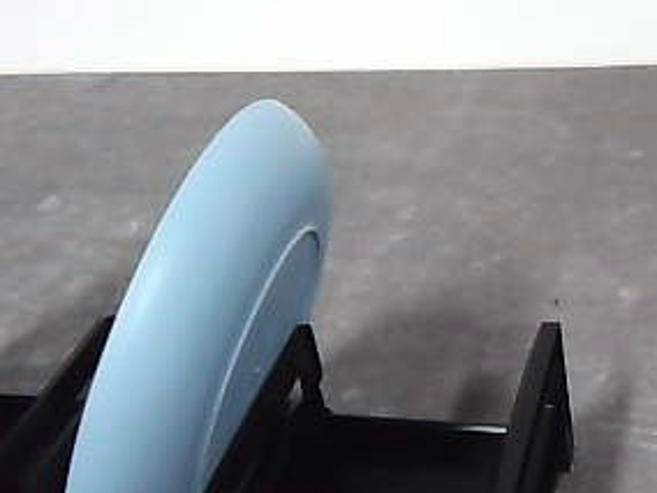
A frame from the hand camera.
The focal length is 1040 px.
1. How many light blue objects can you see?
I can see one light blue object.
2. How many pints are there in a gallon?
8 pints
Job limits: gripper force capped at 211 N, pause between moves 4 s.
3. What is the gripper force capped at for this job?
211 N
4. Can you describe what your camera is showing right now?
A smooth, light blue object with a rounded rim, which looks like a plate or shallow dish, is standing tilted among black upright parts. Behind it is a mottled grey surface, with a plain white area along the top of the view.
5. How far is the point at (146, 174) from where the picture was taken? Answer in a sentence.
The camera depth at the point at (146, 174) is 0.772 m.
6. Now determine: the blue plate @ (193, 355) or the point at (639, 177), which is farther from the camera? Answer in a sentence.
Between the point at (639, 177) and the blue plate @ (193, 355), the one that lies farther from the camera is the point at (639, 177).
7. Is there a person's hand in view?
No, there isn't.
